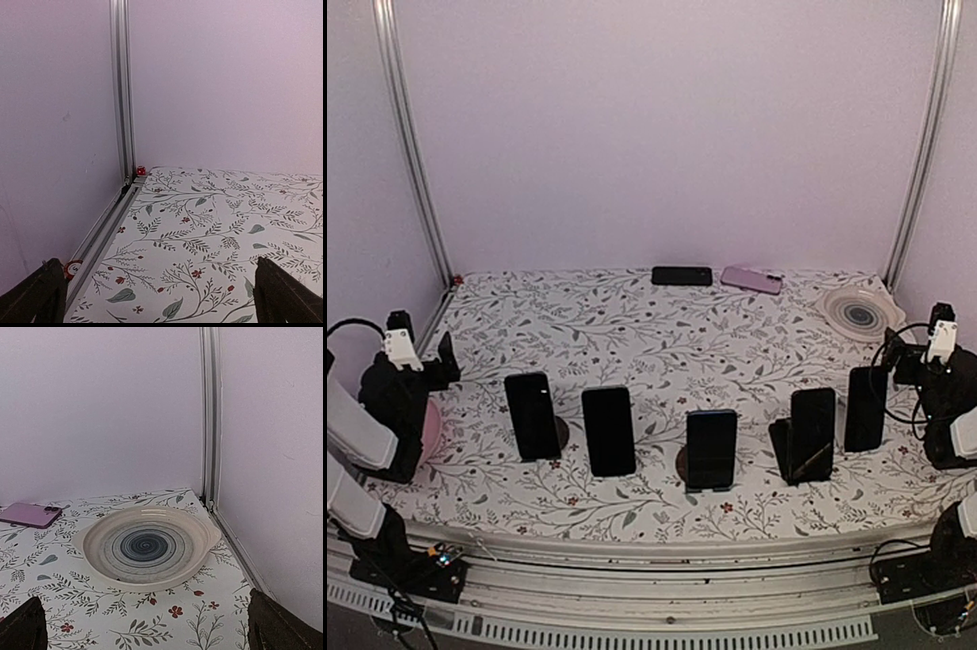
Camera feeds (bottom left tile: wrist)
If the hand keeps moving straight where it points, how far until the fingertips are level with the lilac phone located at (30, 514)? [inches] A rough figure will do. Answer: Estimated 13 inches.
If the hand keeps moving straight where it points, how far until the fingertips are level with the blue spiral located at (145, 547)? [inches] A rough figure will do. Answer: Estimated 8 inches.
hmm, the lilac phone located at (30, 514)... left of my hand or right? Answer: From what I can see, left.
